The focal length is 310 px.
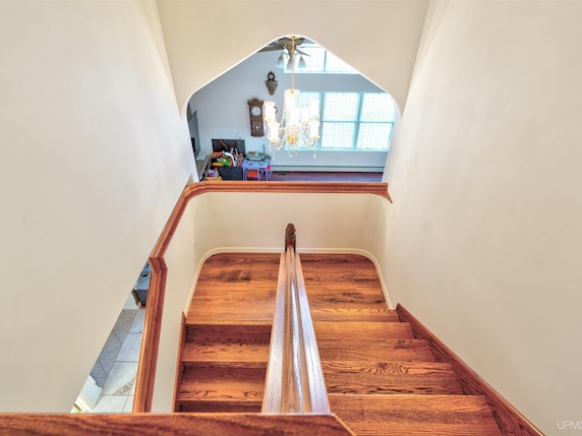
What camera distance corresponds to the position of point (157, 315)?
86.8 inches

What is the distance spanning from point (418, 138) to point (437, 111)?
34cm

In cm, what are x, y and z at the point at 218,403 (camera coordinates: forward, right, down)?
(258, -60, 154)

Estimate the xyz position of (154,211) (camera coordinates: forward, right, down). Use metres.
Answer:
(2.20, -0.96, -0.04)

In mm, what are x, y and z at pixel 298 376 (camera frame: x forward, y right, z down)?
(837, 20, 426)

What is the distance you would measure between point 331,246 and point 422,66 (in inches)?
93.6

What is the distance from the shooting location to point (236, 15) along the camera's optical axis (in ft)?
7.83

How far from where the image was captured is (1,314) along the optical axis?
39.1 inches

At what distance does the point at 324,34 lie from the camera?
2458 mm

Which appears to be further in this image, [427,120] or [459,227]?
[427,120]

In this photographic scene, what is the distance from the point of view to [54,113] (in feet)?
4.01

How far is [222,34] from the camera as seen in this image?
246cm

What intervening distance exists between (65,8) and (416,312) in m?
2.66

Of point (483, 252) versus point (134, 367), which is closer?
point (483, 252)

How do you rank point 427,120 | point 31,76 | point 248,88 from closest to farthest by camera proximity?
point 31,76
point 427,120
point 248,88

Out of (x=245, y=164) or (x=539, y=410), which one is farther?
(x=245, y=164)

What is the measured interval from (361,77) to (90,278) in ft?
20.0

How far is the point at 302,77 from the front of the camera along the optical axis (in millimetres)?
6256

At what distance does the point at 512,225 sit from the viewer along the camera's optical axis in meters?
1.30

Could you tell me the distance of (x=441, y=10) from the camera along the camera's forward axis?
2031mm

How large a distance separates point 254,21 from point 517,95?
1.95 meters

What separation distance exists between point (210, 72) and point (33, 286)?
2112 mm

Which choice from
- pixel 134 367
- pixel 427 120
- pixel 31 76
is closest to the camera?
pixel 31 76
